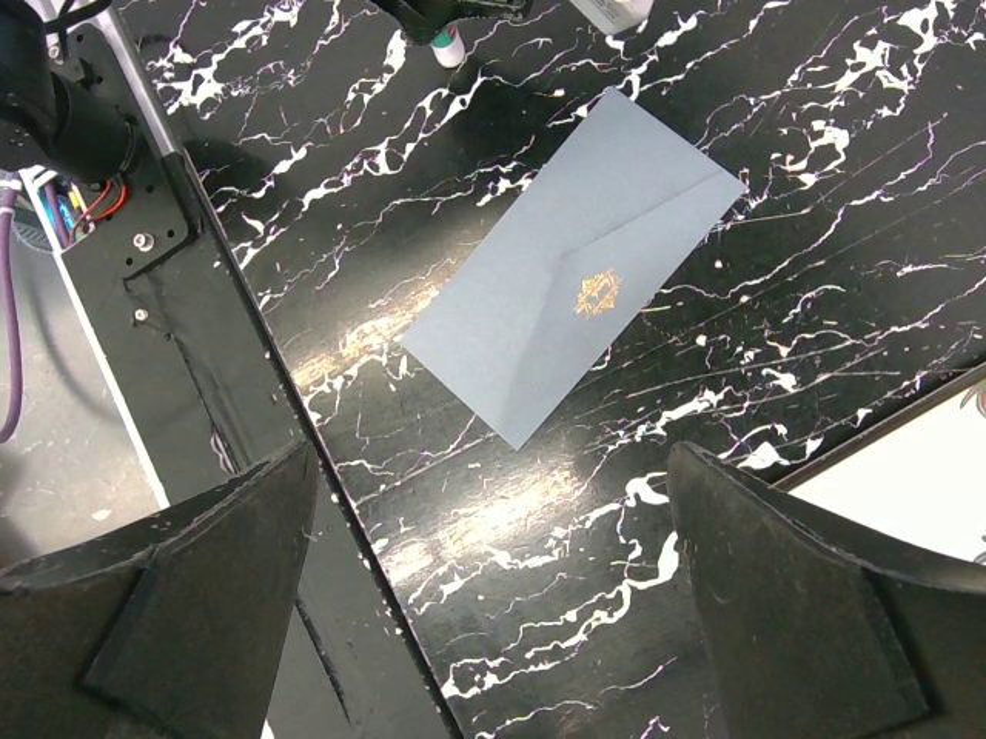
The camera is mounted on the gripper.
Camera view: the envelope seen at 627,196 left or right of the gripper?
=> Right
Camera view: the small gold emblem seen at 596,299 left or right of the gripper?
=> Right
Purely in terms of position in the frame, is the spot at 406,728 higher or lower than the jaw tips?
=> Lower
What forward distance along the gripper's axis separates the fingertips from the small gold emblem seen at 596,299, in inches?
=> 8.1 in
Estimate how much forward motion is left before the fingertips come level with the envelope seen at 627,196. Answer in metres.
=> 0.254 m
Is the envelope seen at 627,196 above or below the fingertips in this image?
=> Above
